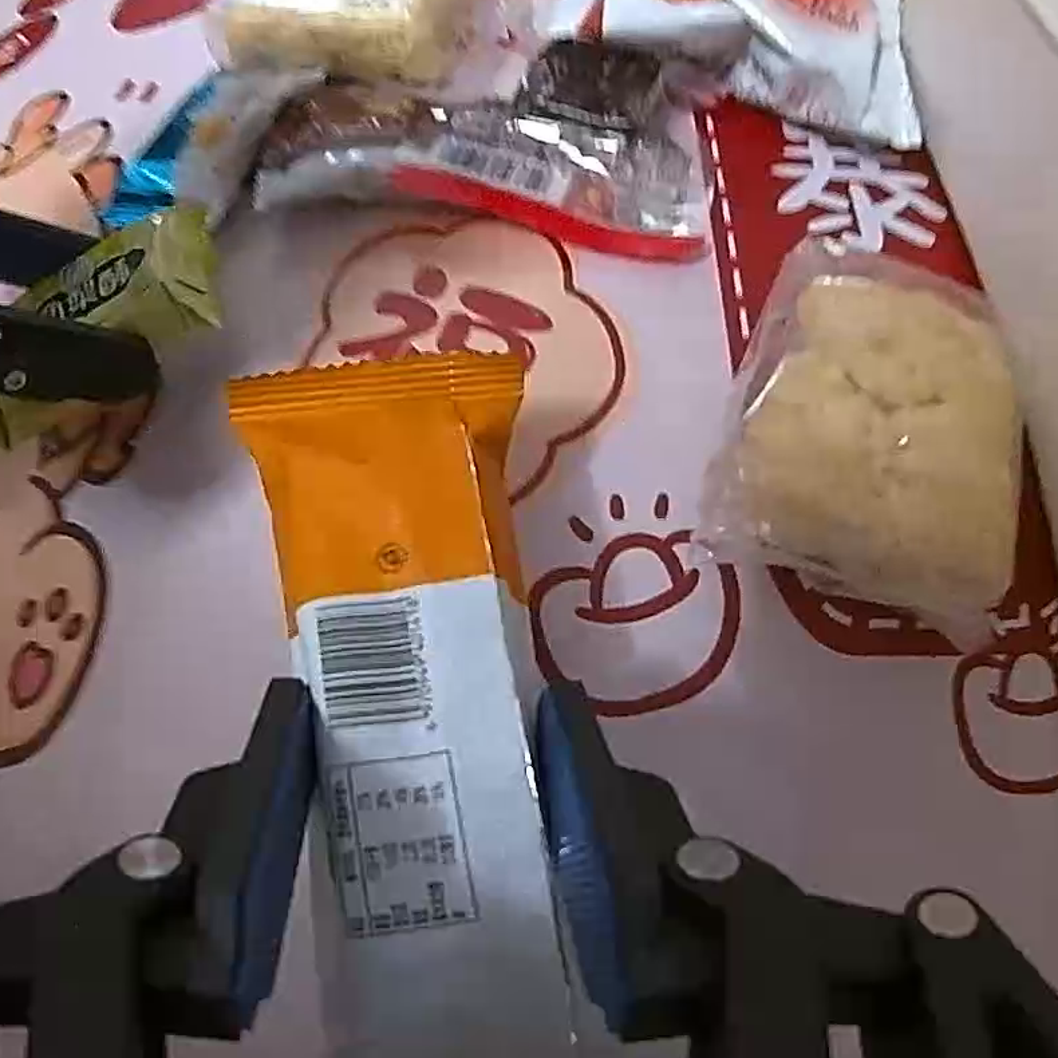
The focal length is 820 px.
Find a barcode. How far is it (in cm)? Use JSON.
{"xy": [372, 670], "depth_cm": 11.0}
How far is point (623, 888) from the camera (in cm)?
7.6
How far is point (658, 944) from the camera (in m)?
0.070
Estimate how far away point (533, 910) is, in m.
0.096
